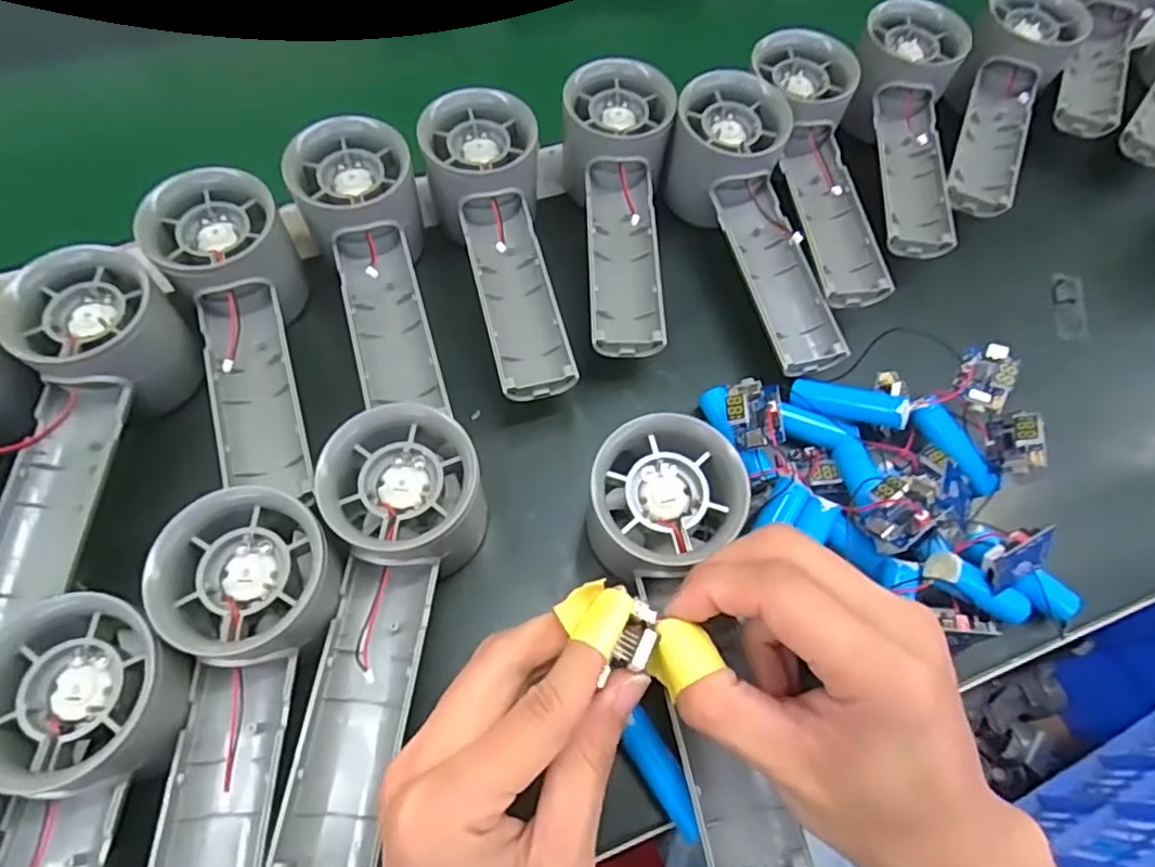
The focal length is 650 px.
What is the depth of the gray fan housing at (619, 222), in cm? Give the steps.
Edges: (619, 58), (619, 357)
Actual span ~ 15.3 cm
Span in pixels = 357 - 58 = 299 px
Distance = focal length * actual span / span in pixels = 650 * 15.3 / 299 = 33.3 cm
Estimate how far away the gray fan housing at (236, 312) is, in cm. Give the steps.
Edges: (187, 170), (309, 504)
Actual span ~ 15.9 cm
Span in pixels = sqrt((309 - 187)**2 + (504 - 170)**2) = 356 px
Distance = focal length * actual span / span in pixels = 650 * 15.9 / 356 = 29.0 cm
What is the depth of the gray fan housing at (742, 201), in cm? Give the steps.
Edges: (711, 70), (786, 376)
Actual span ~ 16.0 cm
Span in pixels = sqrt((786 - 711)**2 + (376 - 70)**2) = 315 px
Distance = focal length * actual span / span in pixels = 650 * 16.0 / 315 = 33.0 cm
